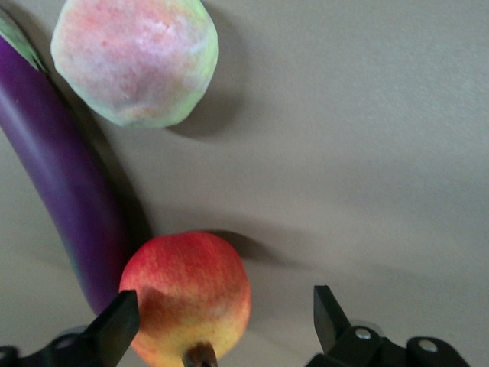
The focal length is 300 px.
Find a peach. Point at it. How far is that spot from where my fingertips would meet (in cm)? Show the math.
Where the fingertips would meet: at (226, 292), depth ~ 16.4 cm
Peach: at (138, 59), depth ~ 12.6 cm
Forward = object depth - fingertip depth = 12.6 - 16.4 = -3.8 cm
Right of the fingertips ~ -3.5 cm
Down from the fingertips ~ -11.3 cm
Total distance = sqrt(forward**2 + right**2 + down**2) = sqrt((-3.8)**2 + (-3.5)**2 + (-11.3)**2) = 12.4 cm
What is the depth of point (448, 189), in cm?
17.8
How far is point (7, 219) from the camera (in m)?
0.23
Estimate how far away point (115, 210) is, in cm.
19.4
